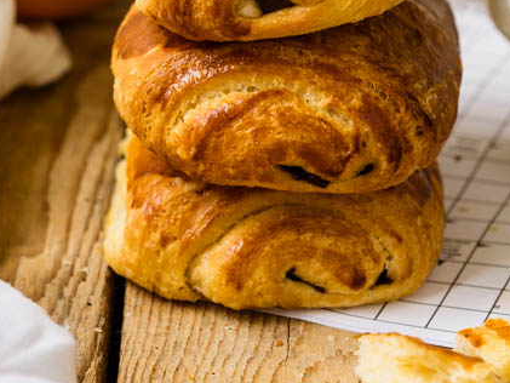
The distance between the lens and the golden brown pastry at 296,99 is 0.53 m.
